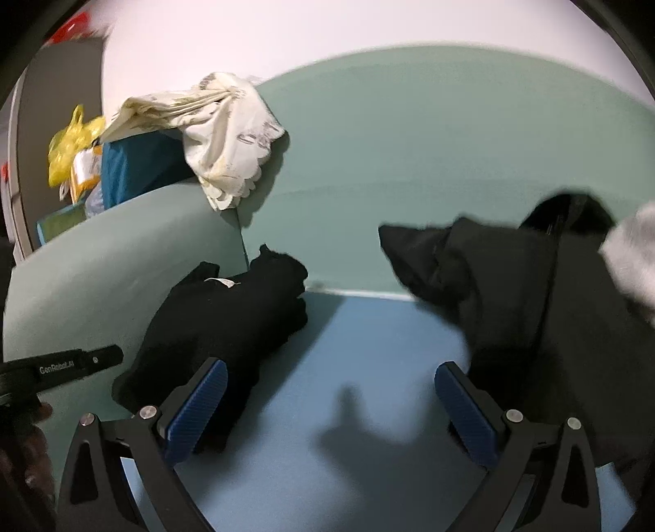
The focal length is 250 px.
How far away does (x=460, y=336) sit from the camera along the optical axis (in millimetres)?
292

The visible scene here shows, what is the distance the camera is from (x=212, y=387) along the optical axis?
9.3 cm

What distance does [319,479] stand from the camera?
18.4 centimetres

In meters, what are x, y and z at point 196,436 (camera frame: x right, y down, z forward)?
(-0.049, 0.057, 0.072)

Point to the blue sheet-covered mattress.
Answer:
(348, 368)

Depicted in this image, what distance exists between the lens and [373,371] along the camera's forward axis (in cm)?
28.1

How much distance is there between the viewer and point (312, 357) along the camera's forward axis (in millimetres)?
318

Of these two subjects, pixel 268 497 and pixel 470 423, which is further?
pixel 268 497

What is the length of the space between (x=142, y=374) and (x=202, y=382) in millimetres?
166

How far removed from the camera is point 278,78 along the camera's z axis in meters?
0.283

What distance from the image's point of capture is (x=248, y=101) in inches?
12.19

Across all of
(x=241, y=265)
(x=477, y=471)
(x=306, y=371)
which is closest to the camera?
(x=477, y=471)

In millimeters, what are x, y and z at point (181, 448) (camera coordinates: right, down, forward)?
(-49, 55, 60)

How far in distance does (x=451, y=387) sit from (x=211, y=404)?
0.334 ft

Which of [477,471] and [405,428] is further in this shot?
[405,428]

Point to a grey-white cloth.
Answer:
(631, 262)

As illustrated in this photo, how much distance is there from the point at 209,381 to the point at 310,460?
17.4cm

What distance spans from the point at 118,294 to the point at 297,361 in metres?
0.246

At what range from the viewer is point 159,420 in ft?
0.199
